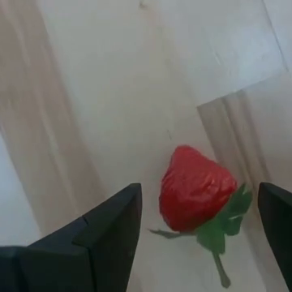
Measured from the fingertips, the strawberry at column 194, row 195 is 2.0 cm away.
